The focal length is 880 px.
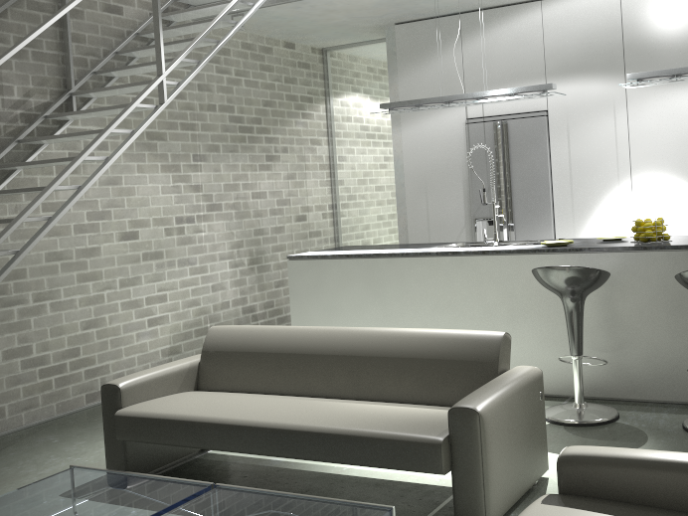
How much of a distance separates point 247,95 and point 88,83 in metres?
1.96

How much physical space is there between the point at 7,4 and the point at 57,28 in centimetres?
49

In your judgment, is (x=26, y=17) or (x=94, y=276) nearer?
(x=26, y=17)

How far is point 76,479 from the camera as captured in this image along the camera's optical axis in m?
3.91

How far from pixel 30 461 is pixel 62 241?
5.61ft

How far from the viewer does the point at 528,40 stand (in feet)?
24.8

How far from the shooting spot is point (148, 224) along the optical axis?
7049 mm

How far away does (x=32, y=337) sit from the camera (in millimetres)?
6070

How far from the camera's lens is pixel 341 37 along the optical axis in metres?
8.78

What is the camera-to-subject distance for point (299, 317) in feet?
22.2

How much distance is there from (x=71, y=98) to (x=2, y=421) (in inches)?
88.8

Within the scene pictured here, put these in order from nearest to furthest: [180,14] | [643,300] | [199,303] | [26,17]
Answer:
[643,300] < [26,17] < [180,14] < [199,303]

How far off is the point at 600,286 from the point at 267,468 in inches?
85.2

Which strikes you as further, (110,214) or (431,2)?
(431,2)

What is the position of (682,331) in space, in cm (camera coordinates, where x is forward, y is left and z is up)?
(535, -206, -45)

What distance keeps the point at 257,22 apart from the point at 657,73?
3.57 metres

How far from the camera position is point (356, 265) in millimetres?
6460

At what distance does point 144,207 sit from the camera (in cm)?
701

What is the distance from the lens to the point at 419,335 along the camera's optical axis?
14.5 ft

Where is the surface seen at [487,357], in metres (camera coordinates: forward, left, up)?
(4.19, -0.68, -0.47)

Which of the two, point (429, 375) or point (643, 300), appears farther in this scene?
point (643, 300)

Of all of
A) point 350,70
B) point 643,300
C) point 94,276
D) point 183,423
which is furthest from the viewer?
point 350,70

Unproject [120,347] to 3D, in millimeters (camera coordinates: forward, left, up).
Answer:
(6776, 1691, -675)
